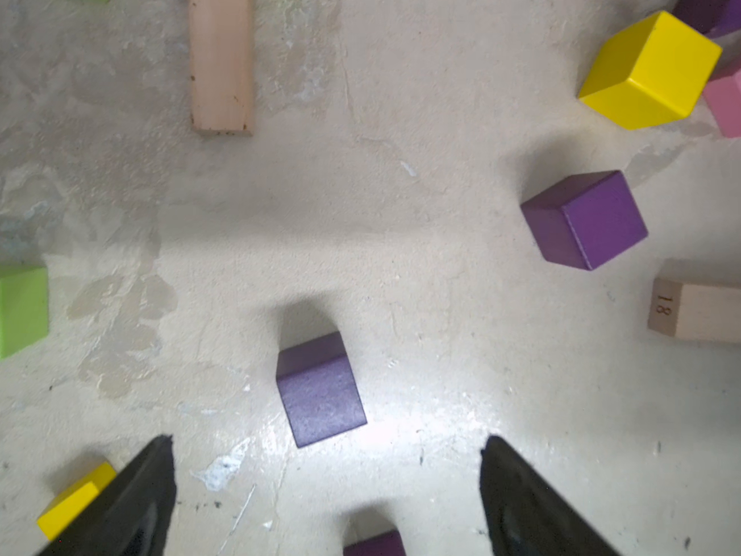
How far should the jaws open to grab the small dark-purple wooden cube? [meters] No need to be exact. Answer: 0.03
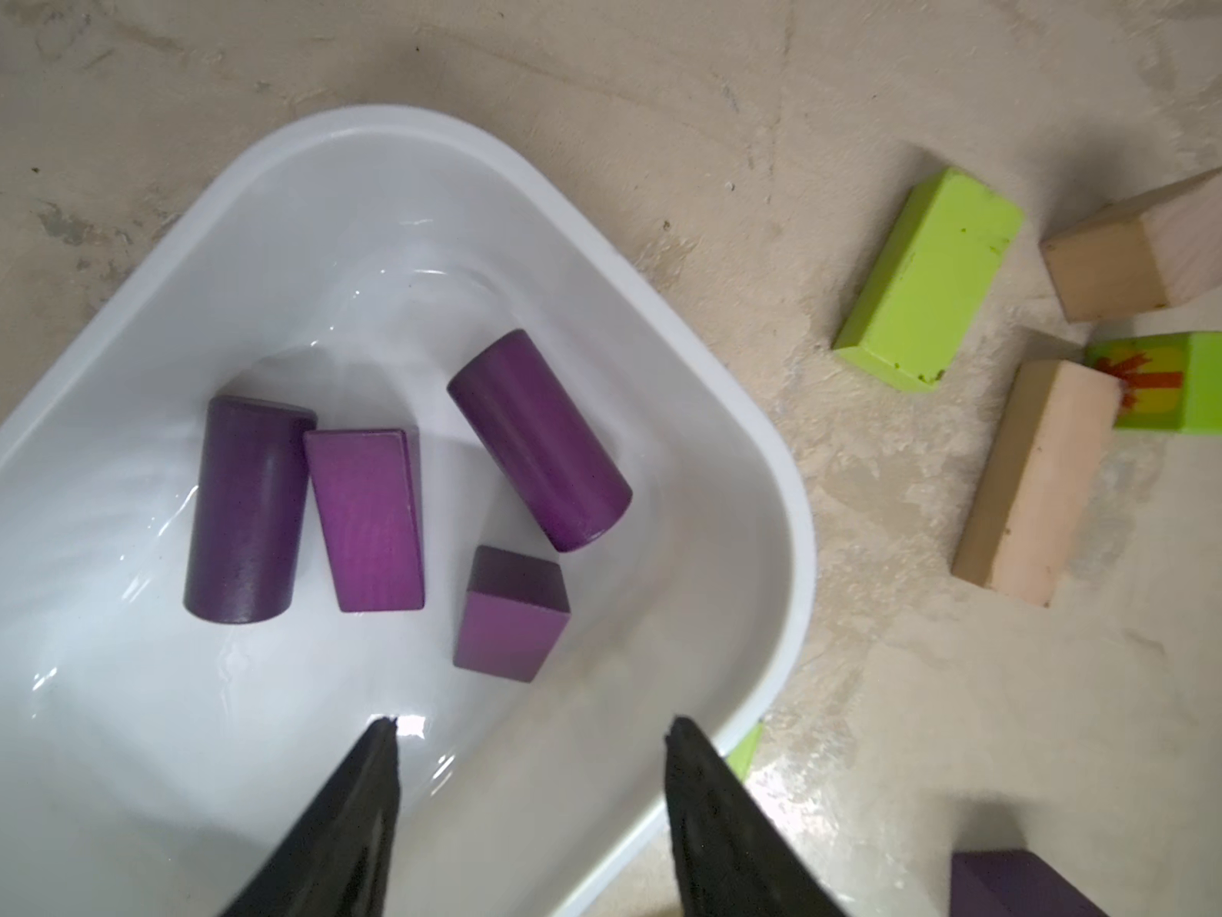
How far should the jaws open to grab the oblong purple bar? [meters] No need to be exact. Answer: 0.03
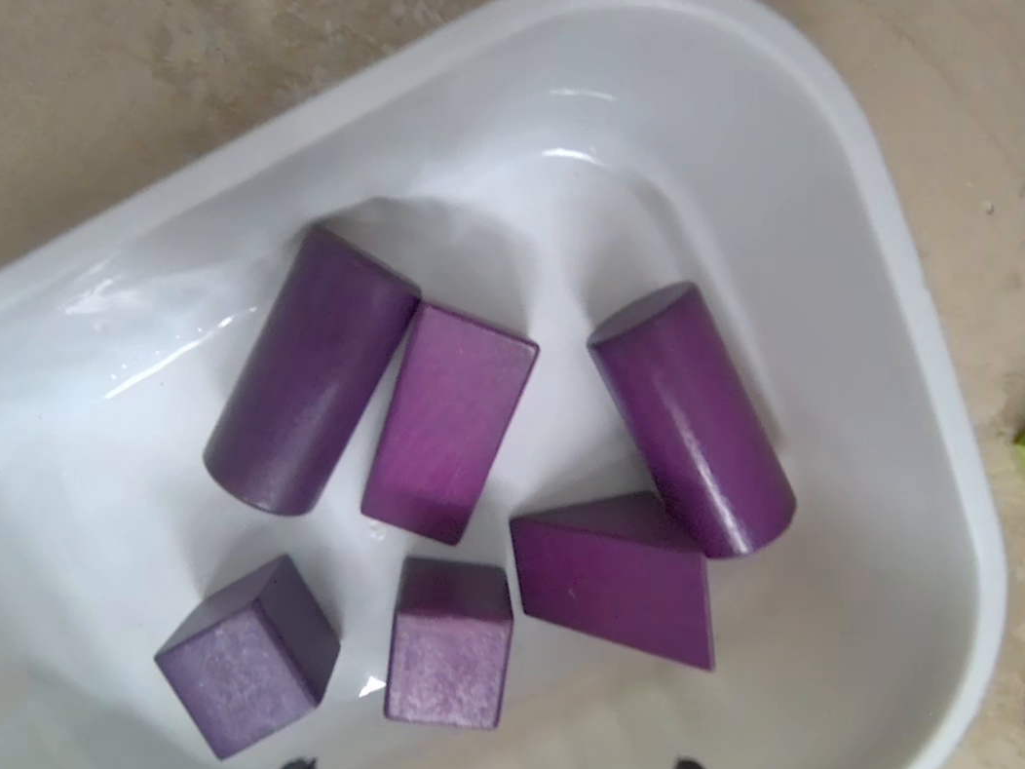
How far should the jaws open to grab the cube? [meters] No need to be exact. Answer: 0.03
